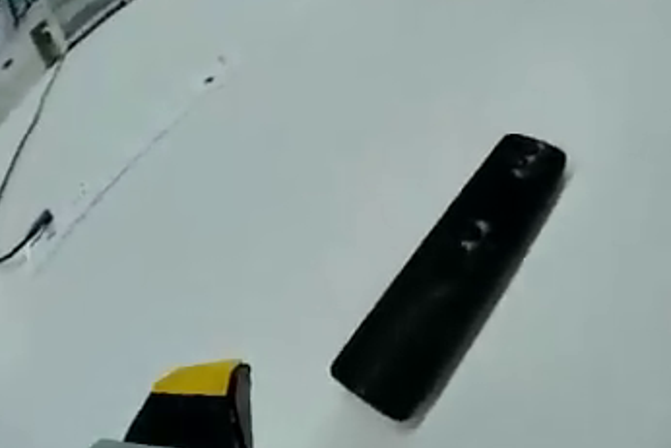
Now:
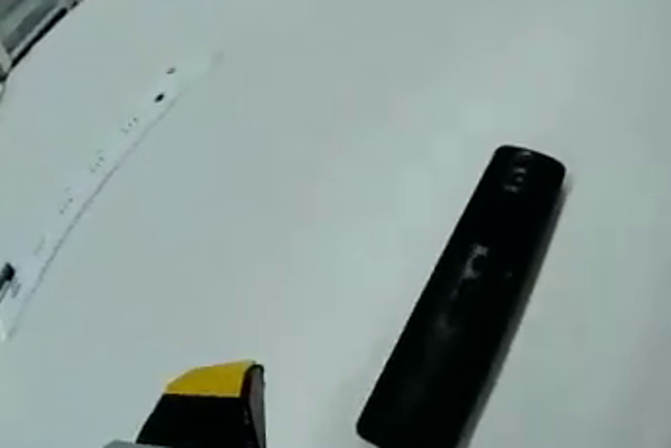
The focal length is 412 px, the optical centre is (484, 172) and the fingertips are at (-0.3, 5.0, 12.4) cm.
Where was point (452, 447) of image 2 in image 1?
[420, 398]
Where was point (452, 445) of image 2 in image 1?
[420, 396]
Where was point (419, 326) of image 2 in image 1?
[403, 287]
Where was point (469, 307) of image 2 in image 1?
[456, 273]
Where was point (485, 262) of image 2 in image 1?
[483, 235]
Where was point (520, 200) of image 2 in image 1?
[524, 184]
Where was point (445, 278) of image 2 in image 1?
[435, 246]
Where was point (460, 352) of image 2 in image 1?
[440, 312]
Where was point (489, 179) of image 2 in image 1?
[494, 163]
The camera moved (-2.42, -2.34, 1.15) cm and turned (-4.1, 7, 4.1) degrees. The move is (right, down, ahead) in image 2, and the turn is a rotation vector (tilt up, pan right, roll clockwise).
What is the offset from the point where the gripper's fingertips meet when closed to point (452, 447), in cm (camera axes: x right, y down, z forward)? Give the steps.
In image 1: (420, 398)
Lens distortion: too large to triangulate
Depth ≈ 13.0 cm
Right of the camera ≈ -1.2 cm
Down from the camera ≈ 10.4 cm
From the fingertips = (right, down, depth) − fingertips = (-1.2, 10.4, 13.0) − (-0.3, 5.0, 12.4) = (-0.9, 5.4, 0.6) cm
Would closing now pinch that exact spot? no
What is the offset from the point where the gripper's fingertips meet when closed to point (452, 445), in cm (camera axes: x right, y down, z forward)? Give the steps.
In image 1: (420, 396)
Lens distortion: too large to triangulate
Depth ≈ 13.1 cm
Right of the camera ≈ -1.2 cm
Down from the camera ≈ 10.3 cm
From the fingertips = (right, down, depth) − fingertips = (-1.2, 10.3, 13.1) − (-0.3, 5.0, 12.4) = (-0.9, 5.3, 0.7) cm
Would closing now pinch that exact spot? no
